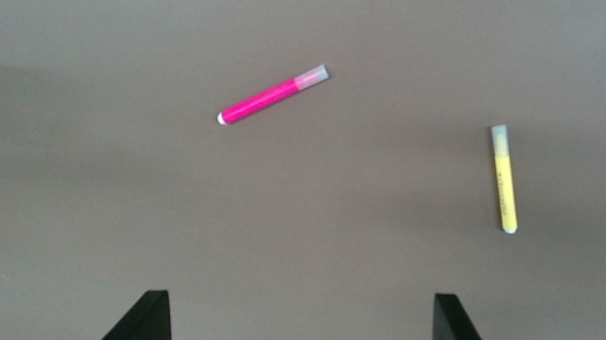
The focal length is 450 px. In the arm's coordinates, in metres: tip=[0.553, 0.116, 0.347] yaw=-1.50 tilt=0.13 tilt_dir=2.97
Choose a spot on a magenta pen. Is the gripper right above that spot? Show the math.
Magenta pen: pixel (311, 78)
Going straight down, the gripper lands at: (332, 118)
Gap right in the picture ≈ -0.022 m
Gap up in the picture ≈ 0.046 m
Picture right, in the arm's axes = (cos(yaw), sin(yaw)) = (cos(-1.50), sin(-1.50)) = (0.071, -0.997)
Picture up, in the arm's axes = (-sin(yaw), cos(yaw)) = (0.997, 0.071)
Move = gap right × picture right + gap up × picture up = -0.022 × (0.071, -0.997) + 0.046 × (0.997, 0.071) = (0.044, 0.025) m
Goal = tip + move = (0.553, 0.116) + (0.044, 0.025) = (0.597, 0.141) m
Distance to move = √(0.044² + 0.025²) = 0.051 m
Lined up (within 0.02 m)? 0.051 ≥ 0.02, so no
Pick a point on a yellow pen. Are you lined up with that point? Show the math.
Yellow pen: pixel (503, 174)
Going straight down, the gripper lands at: (332, 118)
Gap right in the picture ≈ 0.198 m
Gap up in the picture ≈ -0.066 m
Picture right, in the arm's axes = (cos(yaw), sin(yaw)) = (cos(-1.50), sin(-1.50)) = (0.071, -0.997)
Picture up, in the arm's axes = (-sin(yaw), cos(yaw)) = (0.997, 0.071)
Move = gap right × picture right + gap up × picture up = 0.198 × (0.071, -0.997) + (-0.066) × (0.997, 0.071) = (-0.052, -0.202) m
Goal = tip + move = (0.553, 0.116) + (-0.052, -0.202) = (0.501, -0.086) m
Distance to move = √((-0.052)² + (-0.202)²) = 0.209 m
Lined up (within 0.02 m)? 0.209 ≥ 0.02, so no
